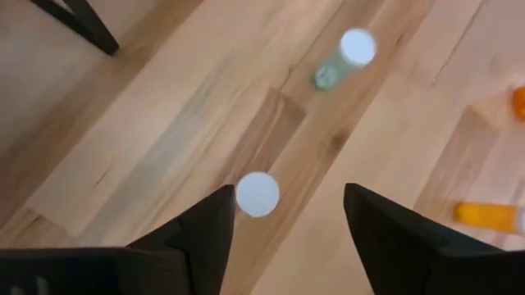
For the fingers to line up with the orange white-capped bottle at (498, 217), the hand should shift 18.2 centimetres right.
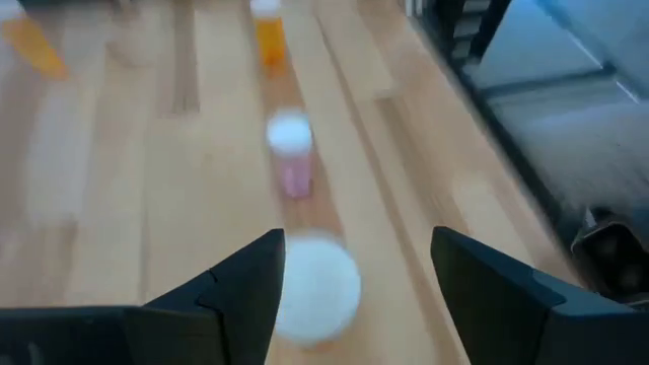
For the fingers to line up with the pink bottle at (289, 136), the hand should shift 3.3 centimetres left.
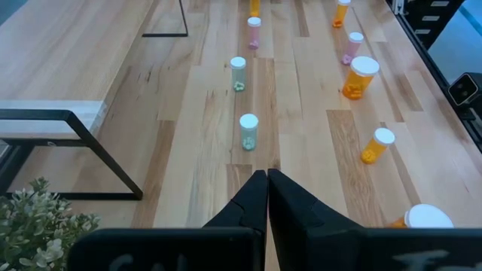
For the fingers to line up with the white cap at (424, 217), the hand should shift 18.8 centimetres right.
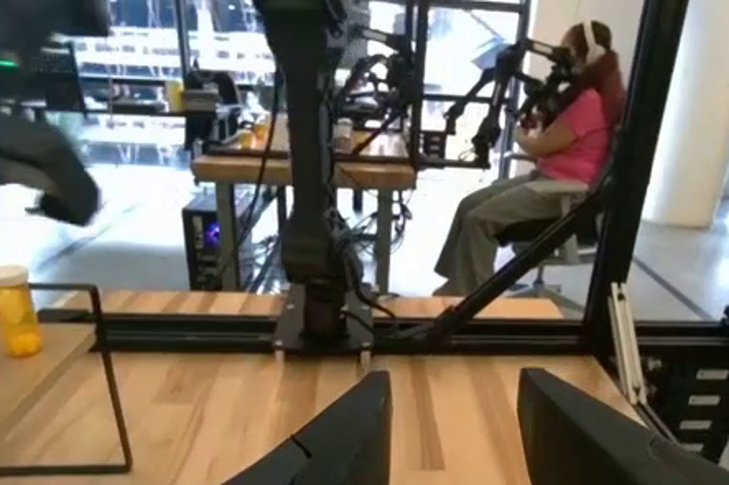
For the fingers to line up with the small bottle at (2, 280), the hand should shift 27.8 centimetres left.
